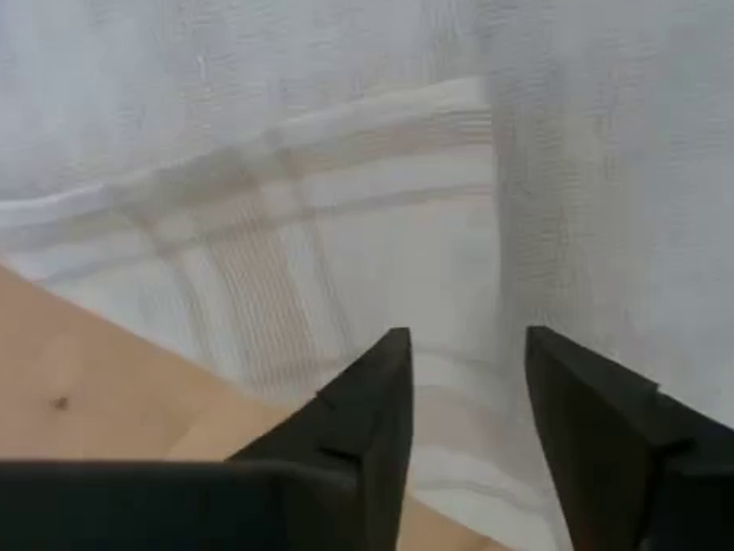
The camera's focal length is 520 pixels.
Ignoring left-right and up-down, how far ahead of the fingers along the gripper's pointing direction is the white fabric at (707, 109)?
0.033 meters

Per the end effector's camera, does it need to go up or down to point at the white fabric at (707, 109)?
up

Is the target, the white fabric at (707, 109), left or right of where the fingers are?
right

